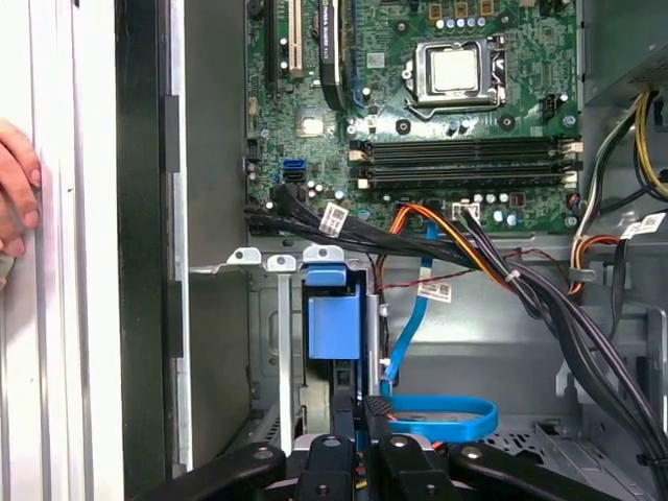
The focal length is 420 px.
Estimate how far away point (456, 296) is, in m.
0.324
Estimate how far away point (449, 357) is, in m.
0.325
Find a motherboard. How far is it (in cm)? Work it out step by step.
Position in the image: (388, 103)
Edges: (247, 116), (578, 116)
Apparent size = 578 − 247 = 331 px
True size ≈ 24.6 cm
Distance = focal length × true size / apparent size = 420 × 24.6 / 331 = 31.2 cm
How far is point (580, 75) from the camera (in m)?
0.304
